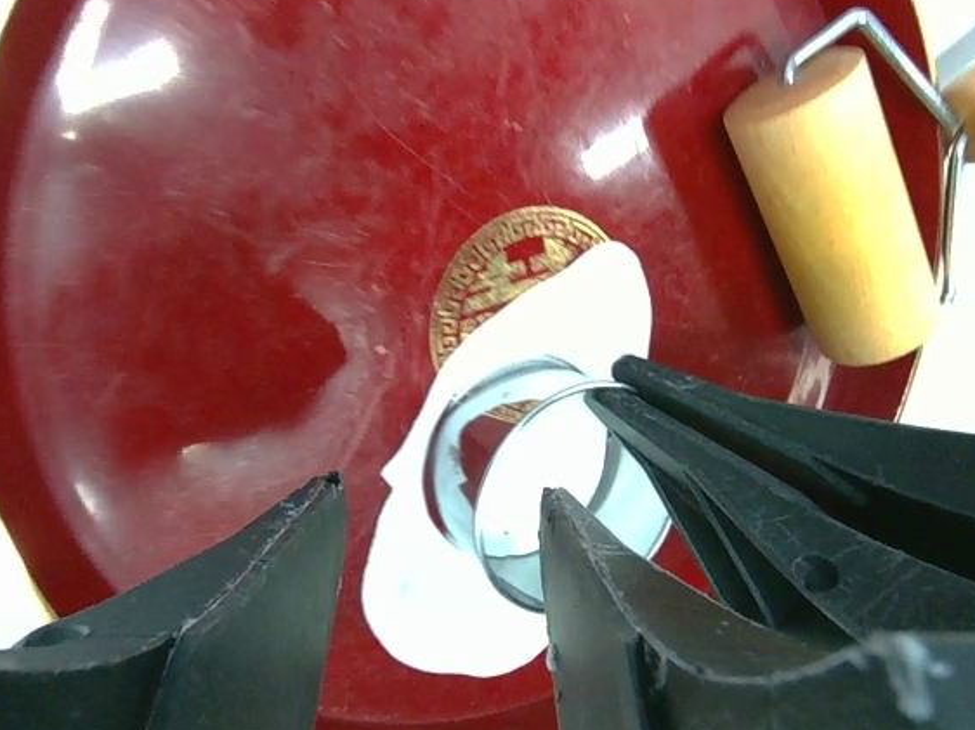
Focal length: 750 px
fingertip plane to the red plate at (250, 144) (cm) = 8.5
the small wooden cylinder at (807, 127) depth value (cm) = 20.9
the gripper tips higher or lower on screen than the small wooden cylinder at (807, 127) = lower
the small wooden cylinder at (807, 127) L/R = right
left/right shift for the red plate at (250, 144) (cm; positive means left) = 4.8
